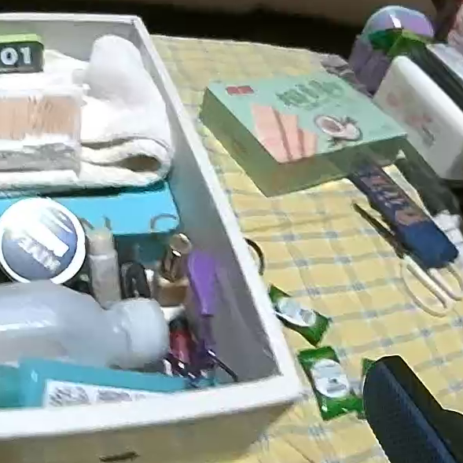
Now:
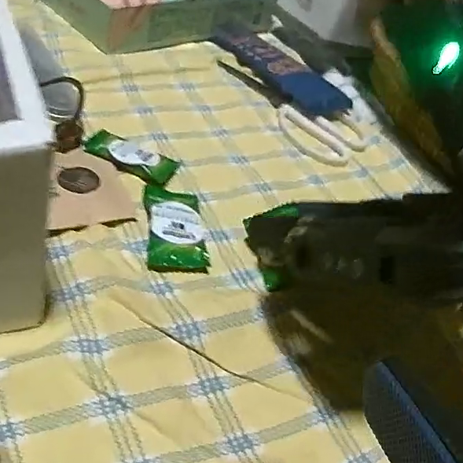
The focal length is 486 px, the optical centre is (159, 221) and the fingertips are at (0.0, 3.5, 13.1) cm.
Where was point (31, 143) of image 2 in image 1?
[289, 395]
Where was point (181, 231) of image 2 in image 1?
[334, 386]
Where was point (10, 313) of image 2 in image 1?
[224, 457]
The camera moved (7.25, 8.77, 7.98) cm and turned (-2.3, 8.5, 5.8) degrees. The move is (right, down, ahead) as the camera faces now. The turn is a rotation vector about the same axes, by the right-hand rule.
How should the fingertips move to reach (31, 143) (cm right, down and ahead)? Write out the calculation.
Match in image 1: (289, 395)
Lens distortion: too large to triangulate
Depth by eye ≈ 13.5 cm
Right of the camera ≈ -3.7 cm
Down from the camera ≈ -2.3 cm
Offset = (right, down, depth) − fingertips = (-3.7, -2.3, 13.5) − (0.0, 3.5, 13.1) = (-3.7, -5.8, 0.4) cm
Is that point where the fingertips would close? no
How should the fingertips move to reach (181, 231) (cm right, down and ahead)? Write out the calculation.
Match in image 1: (334, 386)
Lens distortion: too large to triangulate
Depth by eye ≈ 25.2 cm
Right of the camera = (x − centre x) × depth / focal length = (181 − 159) × 25.2 / 486 = 1.1 cm
Down from the camera = (y − centre y) × depth / focal length = (231 − 221) × 25.2 / 486 = 0.5 cm
Offset = (right, down, depth) − fingertips = (1.1, 0.5, 25.2) − (0.0, 3.5, 13.1) = (1.1, -3.0, 12.1) cm
Is that point where the fingertips would close? no
